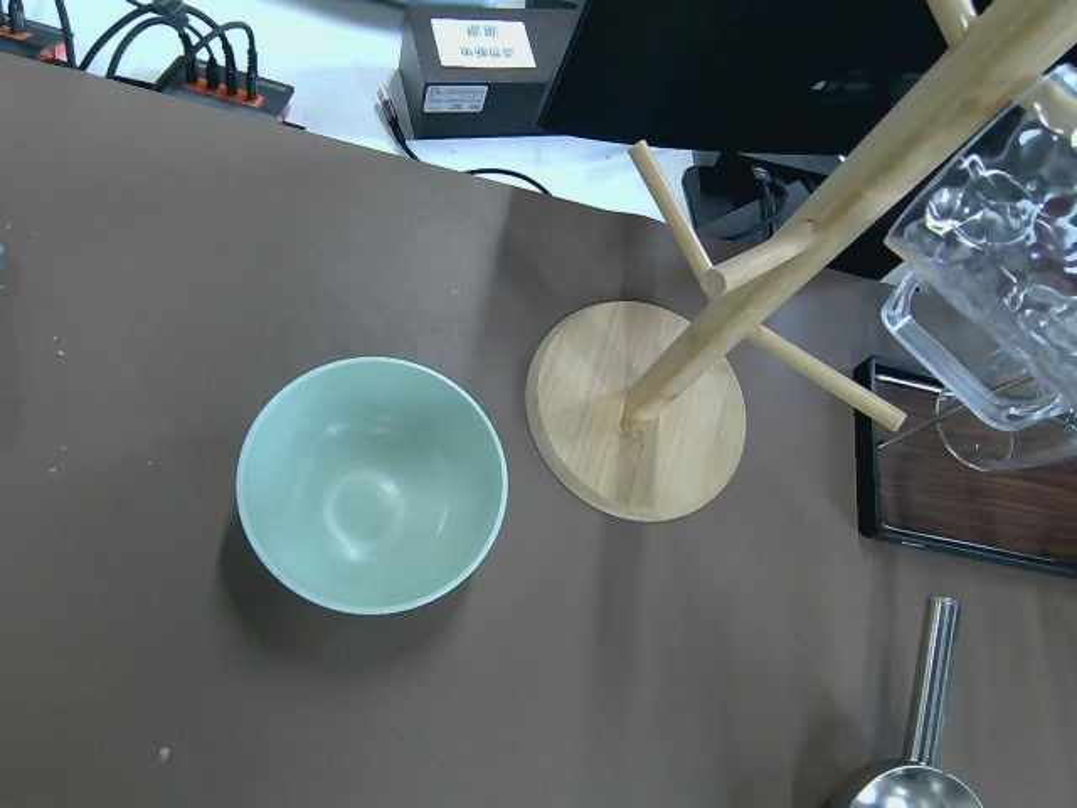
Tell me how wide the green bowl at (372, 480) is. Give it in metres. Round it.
The green bowl at (372, 480): about 0.13 metres.

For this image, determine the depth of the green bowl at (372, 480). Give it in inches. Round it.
17 inches or so.

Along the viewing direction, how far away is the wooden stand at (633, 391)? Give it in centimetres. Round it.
Close to 48 centimetres.

